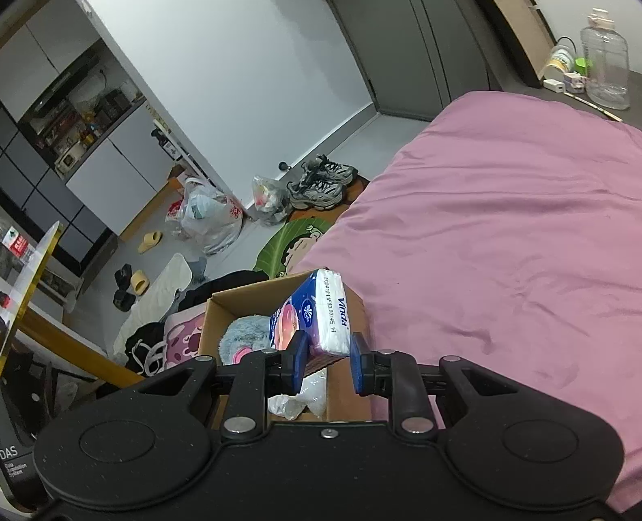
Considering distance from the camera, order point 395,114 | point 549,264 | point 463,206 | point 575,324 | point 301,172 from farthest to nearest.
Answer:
point 395,114, point 301,172, point 463,206, point 549,264, point 575,324

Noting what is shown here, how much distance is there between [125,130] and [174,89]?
1193mm

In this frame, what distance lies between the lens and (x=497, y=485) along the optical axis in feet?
0.111

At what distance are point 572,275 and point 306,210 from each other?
105.5cm

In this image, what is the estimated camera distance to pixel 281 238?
118.9cm

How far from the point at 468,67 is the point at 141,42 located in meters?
1.208

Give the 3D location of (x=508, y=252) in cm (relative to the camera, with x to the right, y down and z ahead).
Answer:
(20.5, -0.9, 28.8)

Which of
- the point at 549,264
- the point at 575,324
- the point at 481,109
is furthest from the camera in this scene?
the point at 481,109

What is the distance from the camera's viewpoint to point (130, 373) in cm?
78.3

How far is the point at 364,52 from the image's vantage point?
120.0cm

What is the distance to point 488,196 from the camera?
0.329 meters

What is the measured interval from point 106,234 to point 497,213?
291.5cm

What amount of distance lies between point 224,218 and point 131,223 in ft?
4.283

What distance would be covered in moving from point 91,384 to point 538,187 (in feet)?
5.343

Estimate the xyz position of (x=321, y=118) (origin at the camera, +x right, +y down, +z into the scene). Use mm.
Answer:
(-3, -677, 1339)

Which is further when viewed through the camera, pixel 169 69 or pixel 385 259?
pixel 169 69

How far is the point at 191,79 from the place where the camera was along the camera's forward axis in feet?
3.004

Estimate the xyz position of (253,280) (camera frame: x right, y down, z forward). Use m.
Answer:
(-0.247, 0.071, 1.093)

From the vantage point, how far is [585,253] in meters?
0.235

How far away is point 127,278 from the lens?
1.549m

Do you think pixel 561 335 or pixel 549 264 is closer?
pixel 561 335

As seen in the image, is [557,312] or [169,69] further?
[169,69]

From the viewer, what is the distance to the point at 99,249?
226.4 cm
